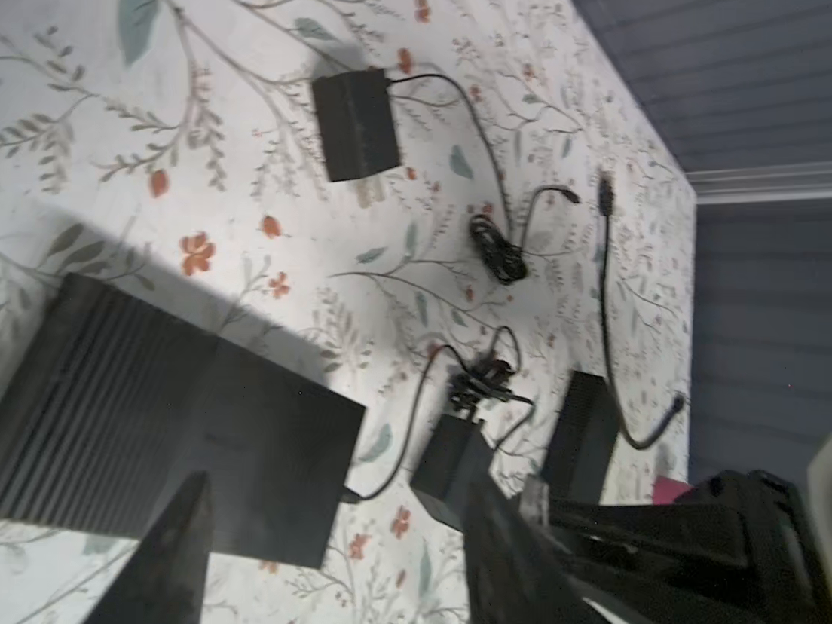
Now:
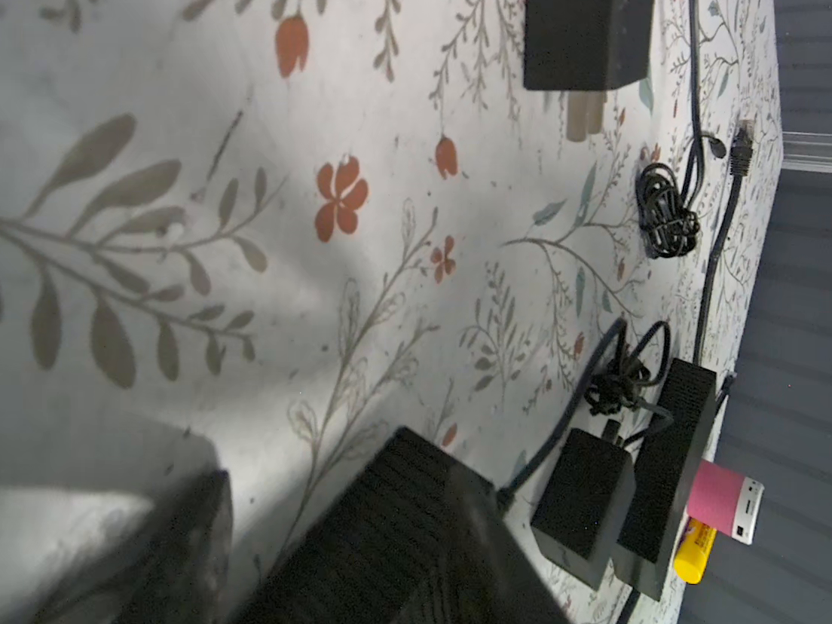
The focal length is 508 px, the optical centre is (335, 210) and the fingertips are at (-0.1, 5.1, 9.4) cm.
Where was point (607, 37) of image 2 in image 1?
[355, 150]
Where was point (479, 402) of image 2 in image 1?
[331, 381]
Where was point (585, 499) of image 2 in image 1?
[445, 462]
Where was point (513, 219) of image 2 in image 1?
[337, 260]
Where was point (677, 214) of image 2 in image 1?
[501, 248]
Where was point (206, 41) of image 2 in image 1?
[113, 189]
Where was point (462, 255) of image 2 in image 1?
[294, 283]
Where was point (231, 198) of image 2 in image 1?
[131, 256]
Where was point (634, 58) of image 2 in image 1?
[381, 158]
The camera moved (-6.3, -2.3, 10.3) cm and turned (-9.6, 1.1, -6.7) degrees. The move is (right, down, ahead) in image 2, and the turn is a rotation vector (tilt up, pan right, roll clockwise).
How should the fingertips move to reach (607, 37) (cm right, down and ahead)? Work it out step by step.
In image 1: (355, 150)
Lens distortion: small
Without the rotation = (355, 150) rotated by (9.6, -1.1, 6.7) degrees = (358, 64)
Parallax in x = 358 - 607 = -249 px
Pixels from centre = 358 - 335 = 23 px
Depth = (focal length * move right - pixels from centre * move ahead) / parallax = (508 * (-6.3) - 23 * 10.3) / (-249) = (-3200.4 - 236.9) / (-249) = -3437.3 / (-249) = 13.8 cm
Right of the camera: about 7.4 cm
Down from the camera: about -4.4 cm
From the fingertips = (right, down, depth) - fingertips = (7.4, -4.4, 13.8) - (-0.1, 5.1, 9.4) = (7.5, -9.5, 4.4) cm
Is that point where the fingertips would close? no
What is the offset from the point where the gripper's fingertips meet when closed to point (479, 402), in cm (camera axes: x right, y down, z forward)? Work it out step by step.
In image 1: (331, 381)
Lens distortion: small
Without the rotation = (331, 381) rotated by (9.6, -1.1, 6.7) degrees = (307, 289)
Parallax in x = 307 - 479 = -172 px
Pixels from centre = 307 - 335 = -28 px
Depth = (focal length * move right - pixels from centre * move ahead) / parallax = (508 * (-6.3) - (-28) * 10.3) / (-172) = (-3200.4 - (-288.4)) / (-172) = -2912 / (-172) = 16.9 cm
Right of the camera: about 4.8 cm
Down from the camera: about 6.0 cm
From the fingertips = (right, down, depth) - fingertips = (4.8, 6.0, 16.9) - (-0.1, 5.1, 9.4) = (4.9, 0.9, 7.5) cm
Is that point where the fingertips would close? no
